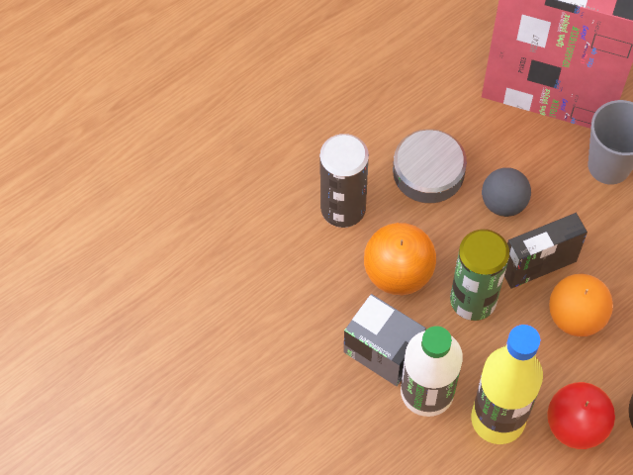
Give the depth of the bottle at column 430, row 371 relative to the camera. Answer in feet. No need to be exact.
=> 5
Estimate the distance from the camera to the cup at column 615, row 137. Answer in feet. No need to be exact.
=> 6
Tell me how far into the scene point column 219, row 108 sits, measured from the camera. Answer in feet. No need to be exact.
=> 6
closest to cam between point column 76, row 11 and point column 478, row 281?
=> point column 478, row 281
